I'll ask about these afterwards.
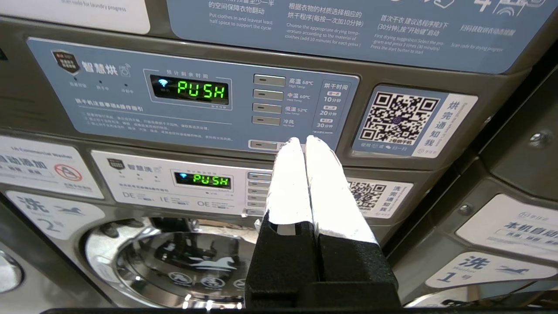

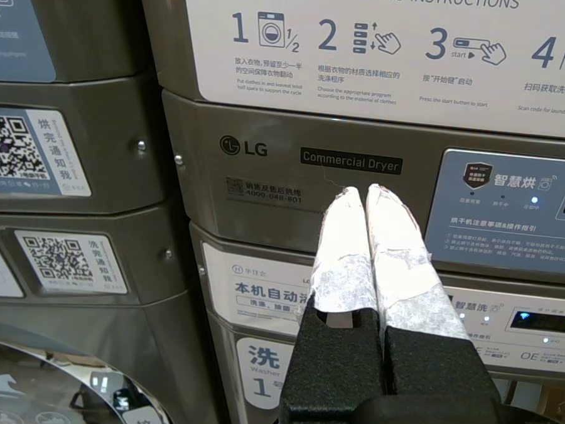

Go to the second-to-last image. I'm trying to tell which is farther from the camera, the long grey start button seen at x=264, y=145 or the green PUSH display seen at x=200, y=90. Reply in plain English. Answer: Of the long grey start button seen at x=264, y=145 and the green PUSH display seen at x=200, y=90, the more remote from the camera is the long grey start button.
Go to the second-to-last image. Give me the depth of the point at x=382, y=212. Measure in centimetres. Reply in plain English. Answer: The depth of the point at x=382, y=212 is 41.5 cm.
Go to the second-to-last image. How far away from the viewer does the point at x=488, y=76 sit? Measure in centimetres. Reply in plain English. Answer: The image puts the point at x=488, y=76 at a depth of 24.9 cm.
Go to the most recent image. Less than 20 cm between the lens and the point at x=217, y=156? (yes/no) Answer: no
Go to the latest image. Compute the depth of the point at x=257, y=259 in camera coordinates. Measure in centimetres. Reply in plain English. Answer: The camera is separated from the point at x=257, y=259 by 39.2 cm.
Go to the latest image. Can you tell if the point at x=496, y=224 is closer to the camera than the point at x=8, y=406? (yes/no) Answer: yes
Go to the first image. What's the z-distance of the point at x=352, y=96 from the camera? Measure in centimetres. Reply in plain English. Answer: The point at x=352, y=96 is at a depth of 26.0 cm.
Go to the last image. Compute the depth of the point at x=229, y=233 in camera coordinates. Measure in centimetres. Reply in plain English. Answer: The depth at the point at x=229, y=233 is 38.3 cm.
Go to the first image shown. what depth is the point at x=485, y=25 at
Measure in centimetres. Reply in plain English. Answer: The point at x=485, y=25 has a depth from the camera of 21.5 cm.
